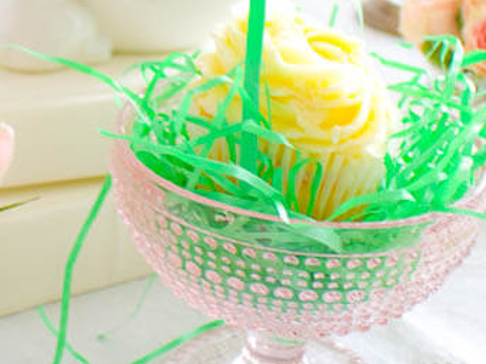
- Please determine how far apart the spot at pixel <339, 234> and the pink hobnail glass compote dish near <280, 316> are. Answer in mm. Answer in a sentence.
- Measured in 3D, the distance from the spot at pixel <339, 234> to the pink hobnail glass compote dish near <280, 316> is 36 mm.
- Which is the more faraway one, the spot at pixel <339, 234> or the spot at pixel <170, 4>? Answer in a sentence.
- Between the spot at pixel <170, 4> and the spot at pixel <339, 234>, the one that lies farther from the camera is the spot at pixel <170, 4>.
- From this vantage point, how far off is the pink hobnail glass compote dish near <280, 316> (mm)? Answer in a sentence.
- The picture puts the pink hobnail glass compote dish near <280, 316> at a depth of 528 mm.
